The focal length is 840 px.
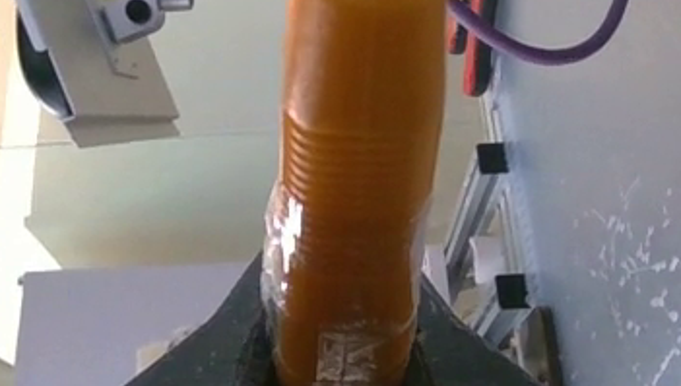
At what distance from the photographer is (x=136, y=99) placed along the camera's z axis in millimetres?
804

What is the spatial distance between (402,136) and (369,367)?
29 mm

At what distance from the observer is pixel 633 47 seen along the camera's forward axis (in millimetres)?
439

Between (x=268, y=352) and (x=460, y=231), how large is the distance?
0.80 m

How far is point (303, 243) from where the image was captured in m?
0.08

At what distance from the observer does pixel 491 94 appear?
2.588ft

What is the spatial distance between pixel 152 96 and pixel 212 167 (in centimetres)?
90.4

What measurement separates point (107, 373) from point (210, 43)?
922 millimetres

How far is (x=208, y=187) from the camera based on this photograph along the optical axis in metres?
1.82

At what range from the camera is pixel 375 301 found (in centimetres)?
8.2

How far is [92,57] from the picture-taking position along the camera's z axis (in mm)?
692

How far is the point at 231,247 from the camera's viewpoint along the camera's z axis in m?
2.02

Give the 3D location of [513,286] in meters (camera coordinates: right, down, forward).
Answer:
(0.142, 0.076, 0.693)

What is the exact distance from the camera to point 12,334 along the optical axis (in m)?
2.31

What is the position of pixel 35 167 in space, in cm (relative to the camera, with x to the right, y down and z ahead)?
(-63.4, -5.4, 173.5)

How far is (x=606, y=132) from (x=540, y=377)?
221mm

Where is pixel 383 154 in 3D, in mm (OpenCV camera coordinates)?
(4, -3, 71)
